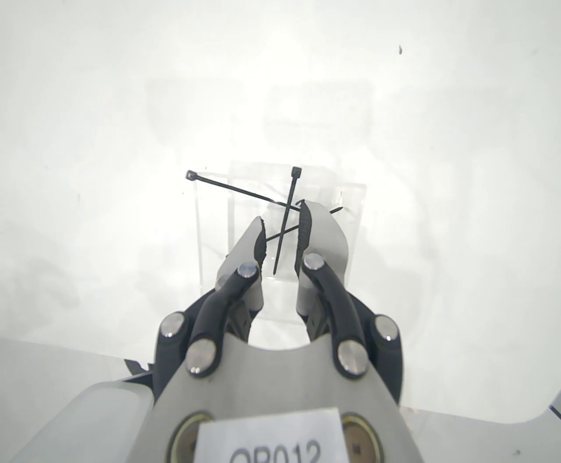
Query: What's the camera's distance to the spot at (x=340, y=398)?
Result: about 6.1 cm
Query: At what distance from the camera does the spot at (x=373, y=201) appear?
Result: about 13.8 cm
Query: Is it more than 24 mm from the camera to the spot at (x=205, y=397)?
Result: yes
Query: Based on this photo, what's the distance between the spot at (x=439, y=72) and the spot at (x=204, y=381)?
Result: about 18.6 cm
